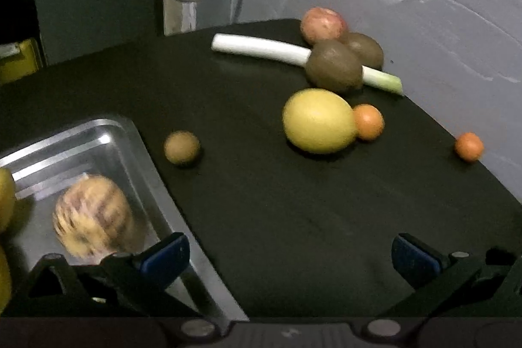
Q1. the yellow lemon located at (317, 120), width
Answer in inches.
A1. It's about 2.3in across.

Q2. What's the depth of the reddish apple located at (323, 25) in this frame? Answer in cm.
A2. Estimated at 39.9cm.

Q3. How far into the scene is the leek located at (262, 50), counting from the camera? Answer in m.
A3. About 0.368m.

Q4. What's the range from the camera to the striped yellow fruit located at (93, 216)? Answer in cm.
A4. 15.2cm from the camera.

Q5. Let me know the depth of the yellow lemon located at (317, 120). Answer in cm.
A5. The yellow lemon located at (317, 120) sits about 24.8cm away.

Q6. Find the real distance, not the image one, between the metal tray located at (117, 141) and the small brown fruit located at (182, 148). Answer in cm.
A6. ~6.8cm

